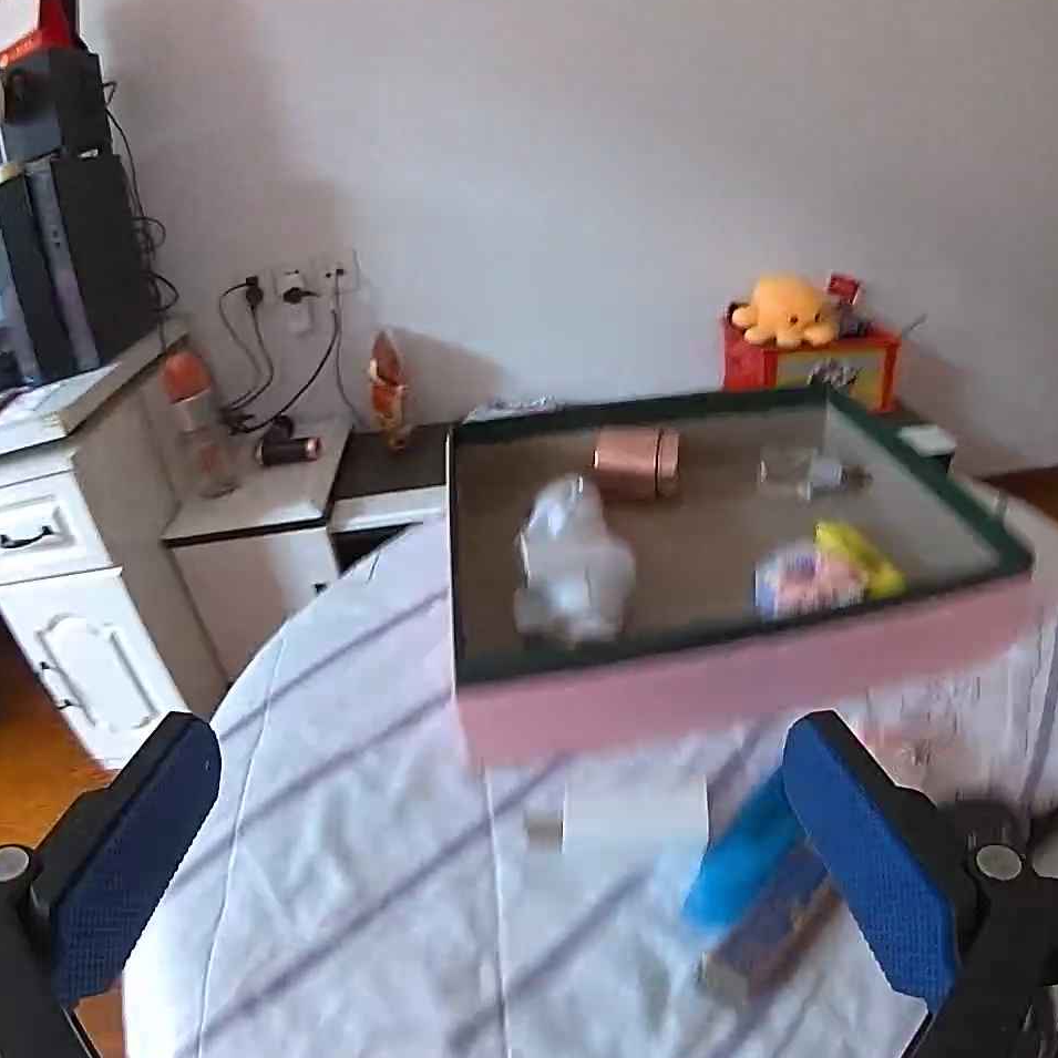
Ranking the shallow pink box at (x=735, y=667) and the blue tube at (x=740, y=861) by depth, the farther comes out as the shallow pink box.
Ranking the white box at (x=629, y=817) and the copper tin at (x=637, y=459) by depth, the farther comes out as the copper tin.
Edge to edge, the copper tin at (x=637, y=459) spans 5.4 cm.
